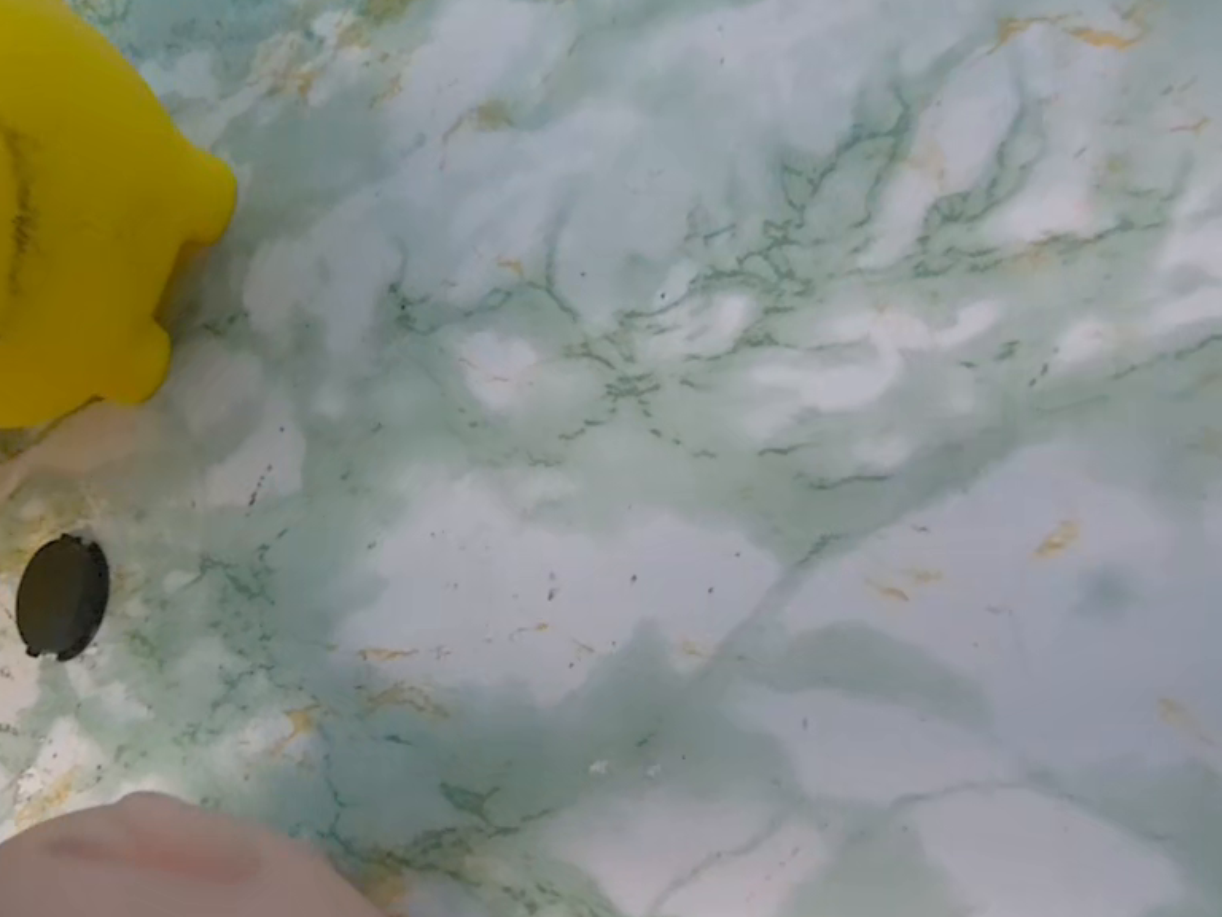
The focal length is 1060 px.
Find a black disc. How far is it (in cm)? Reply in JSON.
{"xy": [62, 594], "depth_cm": 30.6}
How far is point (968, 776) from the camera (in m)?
0.184
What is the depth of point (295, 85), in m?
0.311
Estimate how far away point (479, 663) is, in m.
0.238
